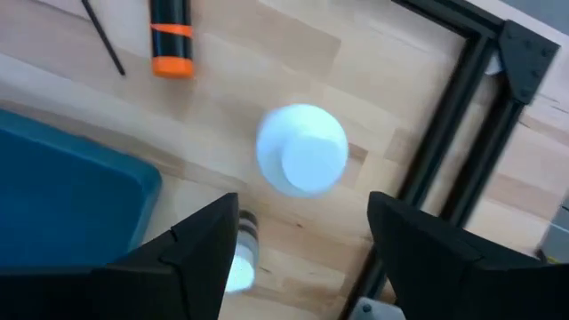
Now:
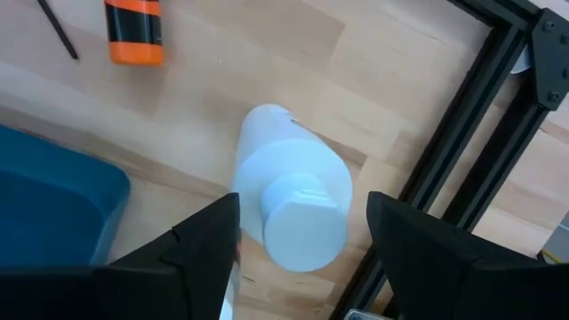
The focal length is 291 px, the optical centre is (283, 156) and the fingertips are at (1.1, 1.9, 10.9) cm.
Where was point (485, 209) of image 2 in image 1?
[478, 198]
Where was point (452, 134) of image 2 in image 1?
[440, 128]
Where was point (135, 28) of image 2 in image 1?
[173, 46]
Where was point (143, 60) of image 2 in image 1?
[178, 70]
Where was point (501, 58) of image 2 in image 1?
[475, 62]
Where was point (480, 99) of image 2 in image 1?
[462, 97]
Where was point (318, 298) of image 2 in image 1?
[331, 289]
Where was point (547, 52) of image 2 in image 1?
[515, 56]
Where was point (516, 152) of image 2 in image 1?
[500, 144]
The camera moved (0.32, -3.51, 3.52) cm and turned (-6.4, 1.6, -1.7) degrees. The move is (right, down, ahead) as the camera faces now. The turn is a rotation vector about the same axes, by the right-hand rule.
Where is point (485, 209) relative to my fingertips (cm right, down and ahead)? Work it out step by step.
Same point in image 1: (478, 198)
Lens distortion: small
With the camera's turn undone = (478, 198) rotated by (6.4, -1.6, 1.7) degrees = (464, 170)
Parallax in y = 170 - 209 = -39 px
Pixels from centre = 170 - 156 = 14 px
Depth = (focal length × move down - pixels from centre × move ahead) / parallax = (291 × (-3.51) - 14 × 3.52) / (-39) = (-1021.41 - 49.28) / (-39) = -1070.69 / (-39) = 27.5 cm
Right of the camera ≈ 19.5 cm
Down from the camera ≈ 5.0 cm
From the fingertips = (right, down, depth) - fingertips = (19.5, 5.0, 27.5) - (1.1, 1.9, 10.9) = (18.4, 3.1, 16.6) cm
If I closed now, would that point be between the fingertips? no
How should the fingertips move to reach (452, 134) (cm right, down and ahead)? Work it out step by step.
Same point in image 1: (440, 128)
Lens distortion: small
With the camera's turn undone = (440, 128) rotated by (6.4, -1.6, 1.7) degrees = (433, 100)
Parallax in y = 100 - 134 = -34 px
Pixels from centre = 100 - 156 = -56 px
Depth = (focal length × move down - pixels from centre × move ahead) / parallax = (291 × (-3.51) - (-56) × 3.52) / (-34) = (-1021.41 - (-197.12)) / (-34) = -824.29 / (-34) = 24.2 cm
Right of the camera ≈ 14.3 cm
Down from the camera ≈ -1.9 cm
From the fingertips = (right, down, depth) - fingertips = (14.3, -1.9, 24.2) - (1.1, 1.9, 10.9) = (13.2, -3.8, 13.3) cm
If I closed now, would that point be between the fingertips? no
